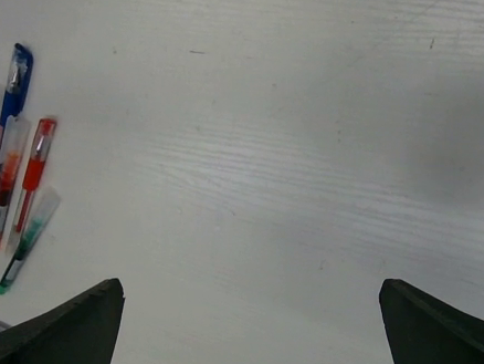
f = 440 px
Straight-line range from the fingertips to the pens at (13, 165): 279 mm.
